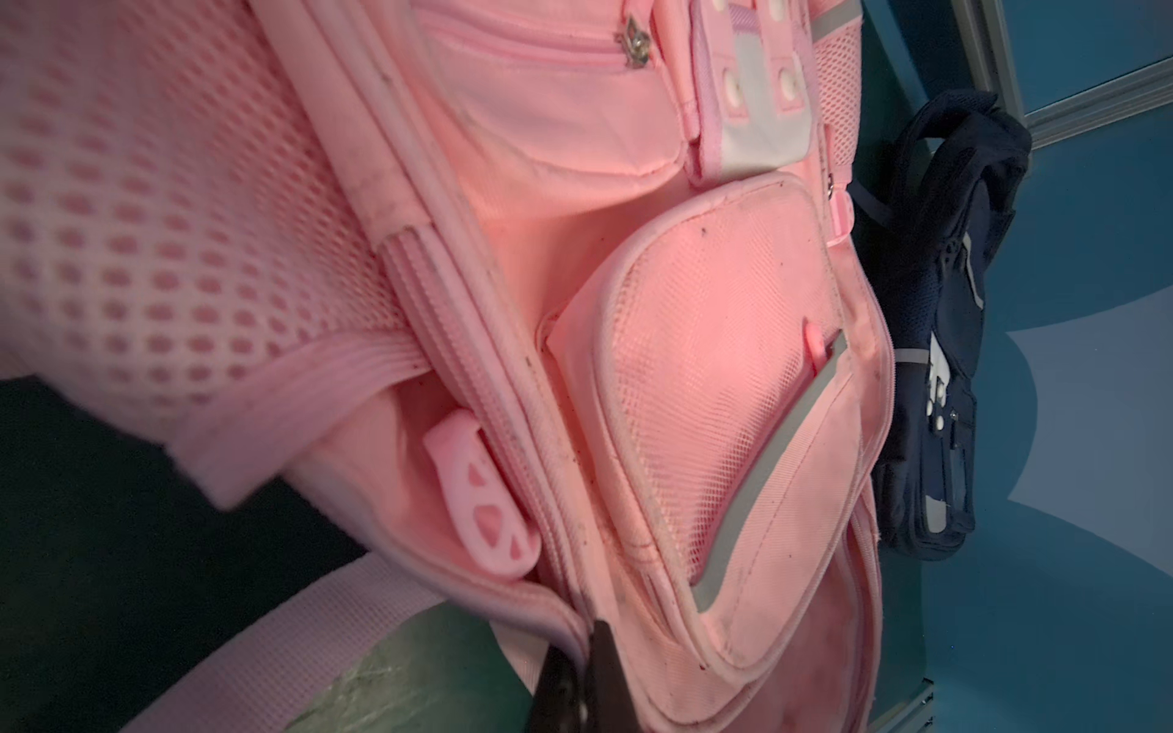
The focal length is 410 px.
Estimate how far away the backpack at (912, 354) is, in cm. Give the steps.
Real span ≈ 40.7 cm
Edges: (885, 542), (952, 91)
Apparent span = √((952 − 885)² + (542 − 91)²) = 456 px
Distance = focal length × real span ÷ apparent span = 410 × 40.7 ÷ 456 = 36.6 cm
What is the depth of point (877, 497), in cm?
34.3
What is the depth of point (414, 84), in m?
0.072
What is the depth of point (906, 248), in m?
0.357
